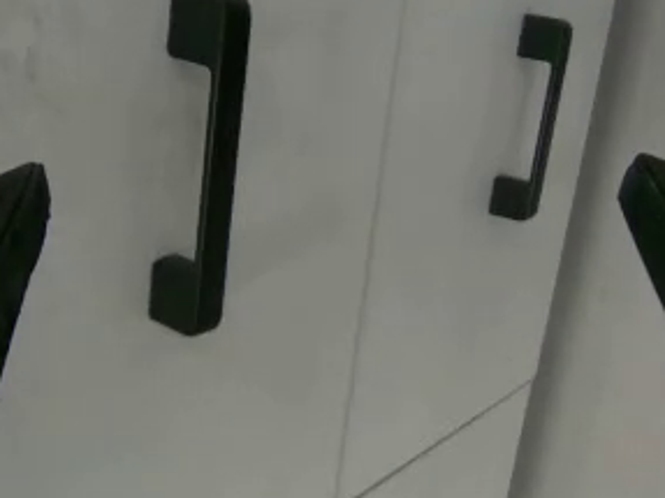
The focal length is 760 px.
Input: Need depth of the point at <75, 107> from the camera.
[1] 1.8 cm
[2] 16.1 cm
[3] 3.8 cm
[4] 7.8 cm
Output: 2
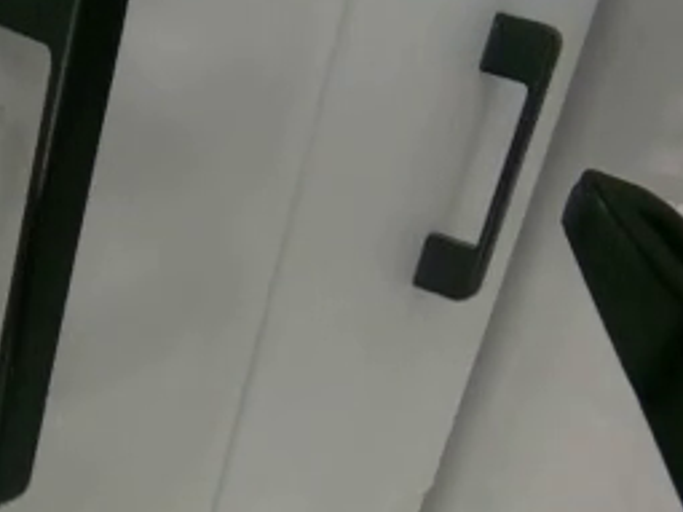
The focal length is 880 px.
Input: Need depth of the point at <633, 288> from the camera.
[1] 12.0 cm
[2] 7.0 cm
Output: 1
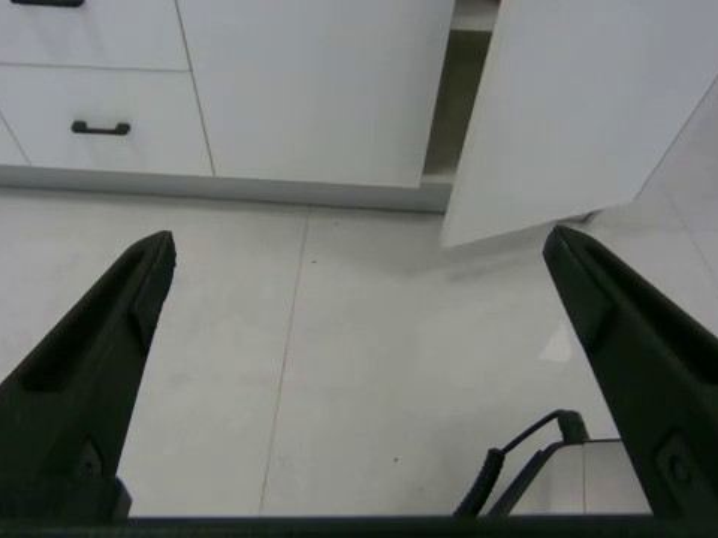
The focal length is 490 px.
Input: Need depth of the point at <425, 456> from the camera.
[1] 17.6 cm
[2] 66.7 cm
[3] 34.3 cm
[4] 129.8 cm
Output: 2
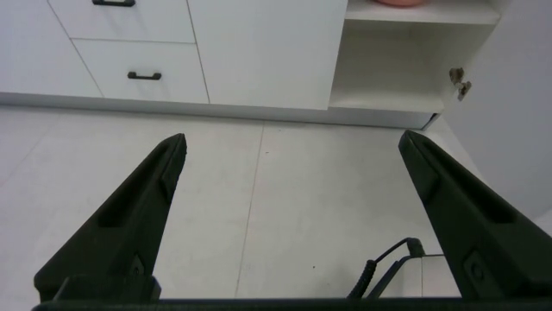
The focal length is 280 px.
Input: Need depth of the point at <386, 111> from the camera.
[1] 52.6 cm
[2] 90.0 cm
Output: 2
